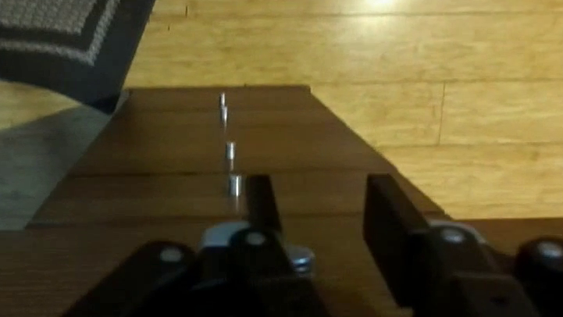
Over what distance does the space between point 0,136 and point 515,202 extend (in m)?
1.118

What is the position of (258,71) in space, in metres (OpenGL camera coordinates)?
(-0.049, 0.178, -1.165)

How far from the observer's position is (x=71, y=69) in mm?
1082

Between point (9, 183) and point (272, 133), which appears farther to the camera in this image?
point (9, 183)

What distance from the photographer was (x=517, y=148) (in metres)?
1.287

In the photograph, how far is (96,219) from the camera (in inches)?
18.22

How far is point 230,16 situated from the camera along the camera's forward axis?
1127 mm

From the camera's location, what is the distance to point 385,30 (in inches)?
46.33

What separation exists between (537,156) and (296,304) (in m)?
1.315

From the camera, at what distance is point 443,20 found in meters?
1.187

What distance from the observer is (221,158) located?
64.8 centimetres

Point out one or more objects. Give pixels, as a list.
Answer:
- round metal knob (300,259)

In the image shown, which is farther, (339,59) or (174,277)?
(339,59)

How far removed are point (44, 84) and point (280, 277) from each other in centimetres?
108.4

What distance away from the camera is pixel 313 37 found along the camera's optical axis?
116.1 cm

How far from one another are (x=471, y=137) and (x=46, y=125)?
2.932 feet

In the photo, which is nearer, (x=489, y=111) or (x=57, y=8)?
(x=57, y=8)

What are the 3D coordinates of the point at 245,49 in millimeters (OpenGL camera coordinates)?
(-74, 220, -1149)
